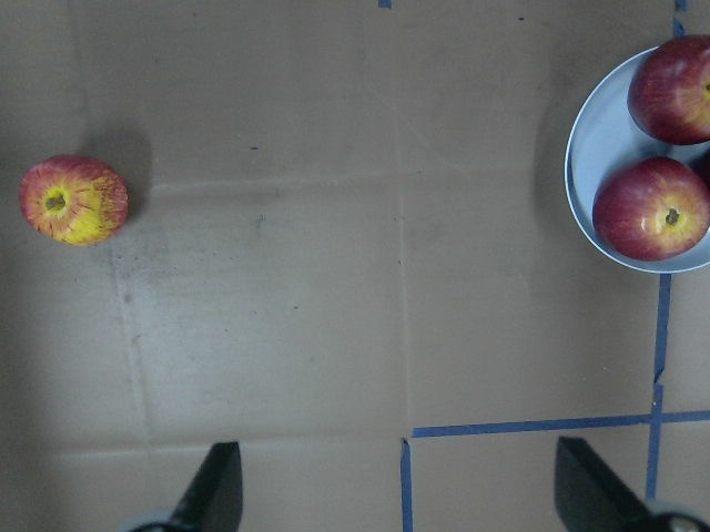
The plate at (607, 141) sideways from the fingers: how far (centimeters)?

Around 19.2 centimeters to the right.

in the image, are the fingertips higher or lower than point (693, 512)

The fingertips are higher in the image.

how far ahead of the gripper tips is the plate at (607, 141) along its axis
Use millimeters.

Something like 282 millimeters.

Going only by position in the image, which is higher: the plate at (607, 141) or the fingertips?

The plate at (607, 141) is higher in the image.

